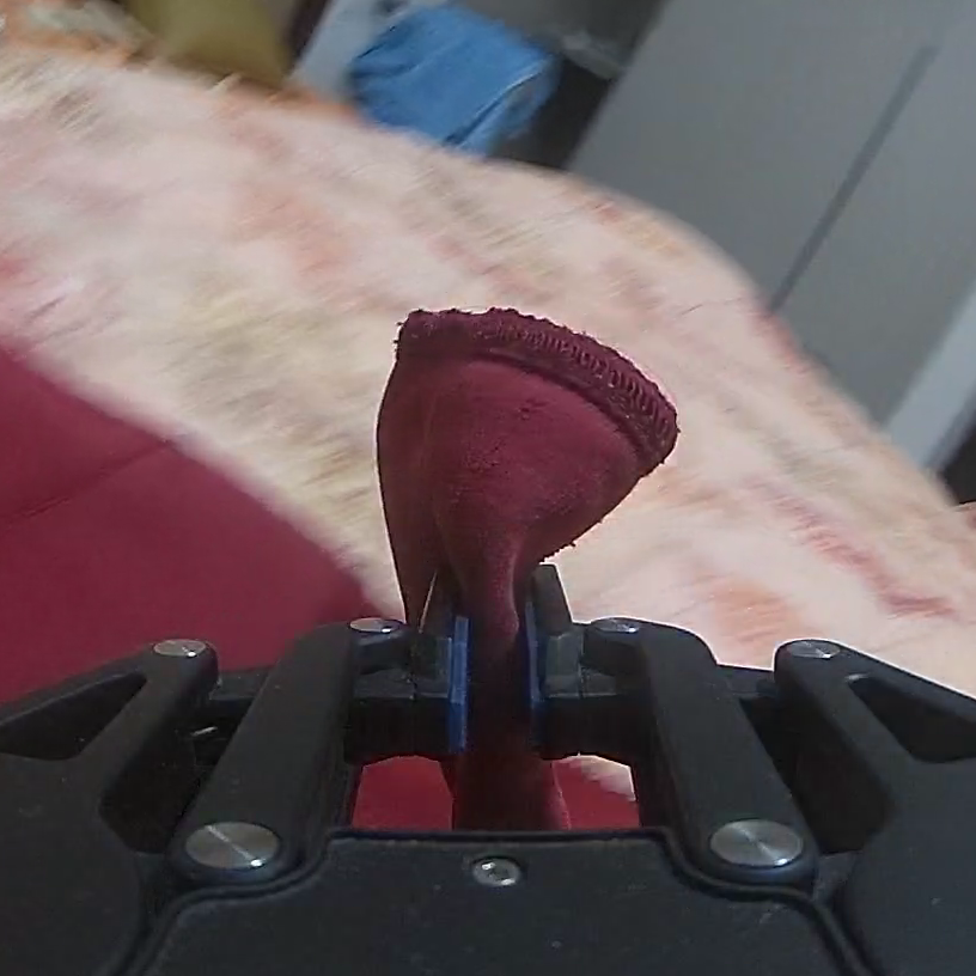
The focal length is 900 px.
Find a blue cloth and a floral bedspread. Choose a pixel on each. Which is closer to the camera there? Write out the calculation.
Blue cloth: at (449, 74), depth ≈ 248.9 cm
Floral bedspread: at (209, 257), depth ≈ 60.6 cm
Compare the depths: 60.6 < 248.9
Answer: floral bedspread
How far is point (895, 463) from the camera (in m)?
1.288
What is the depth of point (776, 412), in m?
1.146
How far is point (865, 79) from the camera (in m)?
2.461
